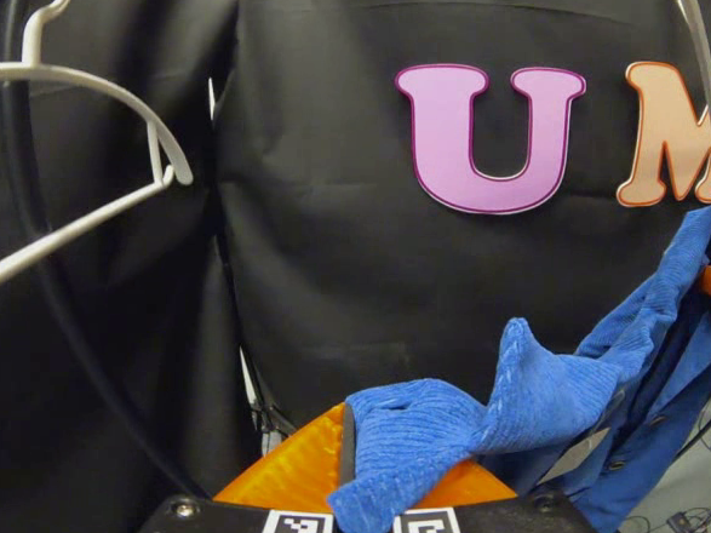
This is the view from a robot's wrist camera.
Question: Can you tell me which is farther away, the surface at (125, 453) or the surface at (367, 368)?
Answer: The surface at (367, 368)

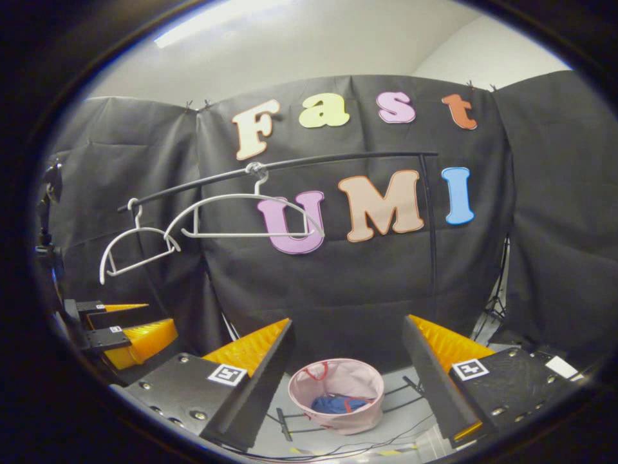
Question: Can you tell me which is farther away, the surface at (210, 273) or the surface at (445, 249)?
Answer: The surface at (210, 273)

